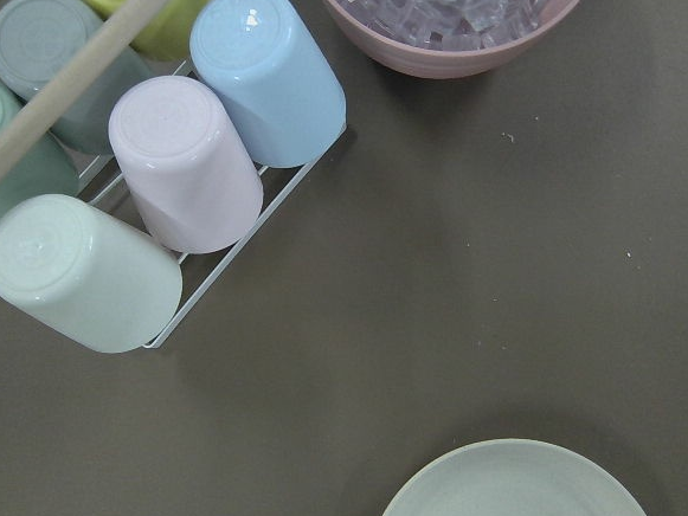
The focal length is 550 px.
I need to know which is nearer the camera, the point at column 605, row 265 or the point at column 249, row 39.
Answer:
the point at column 249, row 39
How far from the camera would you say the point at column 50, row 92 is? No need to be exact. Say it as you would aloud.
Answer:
twenty-six centimetres
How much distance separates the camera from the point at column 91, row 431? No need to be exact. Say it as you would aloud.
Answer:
thirty-nine centimetres
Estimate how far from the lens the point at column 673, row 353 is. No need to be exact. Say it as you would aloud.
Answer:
thirty-nine centimetres
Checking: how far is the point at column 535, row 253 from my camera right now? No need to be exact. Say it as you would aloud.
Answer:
forty-one centimetres
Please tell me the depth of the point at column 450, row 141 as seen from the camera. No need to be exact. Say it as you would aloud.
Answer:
forty-three centimetres
